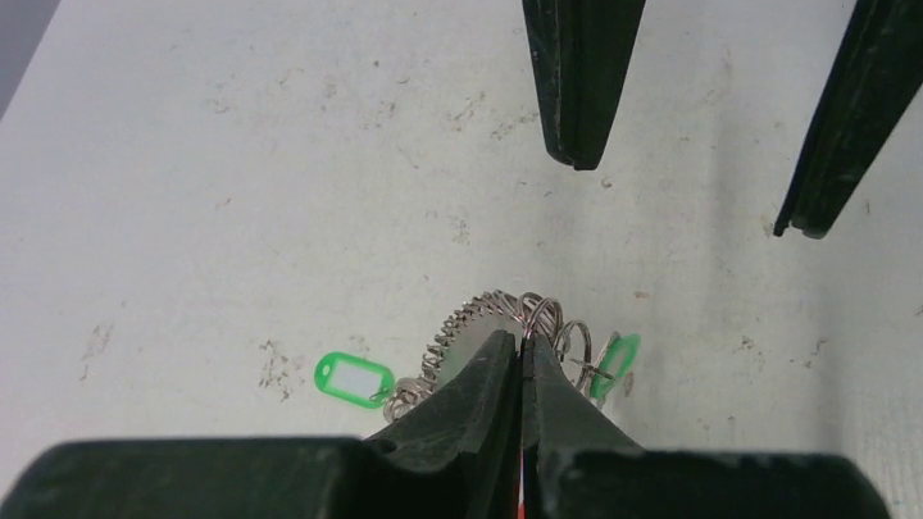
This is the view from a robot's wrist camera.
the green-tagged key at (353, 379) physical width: 0.022 meters
